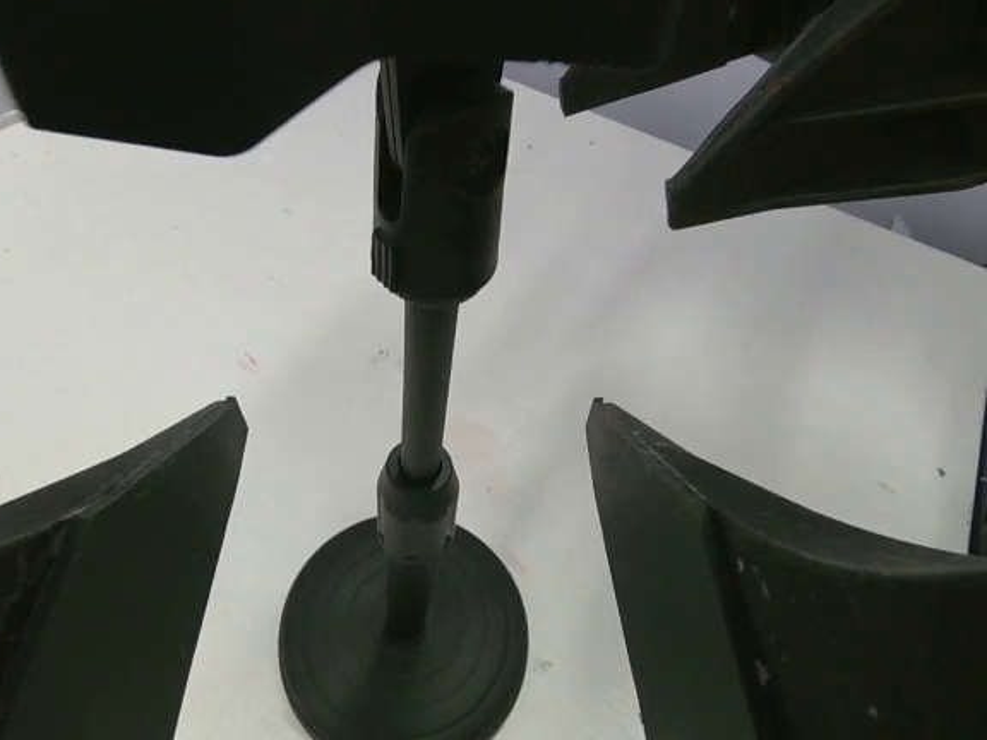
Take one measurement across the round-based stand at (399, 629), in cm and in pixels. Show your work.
Actual size ≈ 10.7 cm
Edges: (281, 629), (526, 629)
Size in the image = 526 - 281 = 245 px
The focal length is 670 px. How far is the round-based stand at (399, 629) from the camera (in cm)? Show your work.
Distance from the camera = focal length * actual size / size in the image = 670 * 10.7 / 245 = 29.3 cm
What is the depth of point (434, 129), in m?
0.109
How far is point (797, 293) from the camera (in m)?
0.469
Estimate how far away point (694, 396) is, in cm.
40.2
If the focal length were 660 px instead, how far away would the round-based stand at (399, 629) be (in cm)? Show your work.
Distance from the camera = focal length * actual size / size in the image = 660 * 10.7 / 245 = 28.8 cm
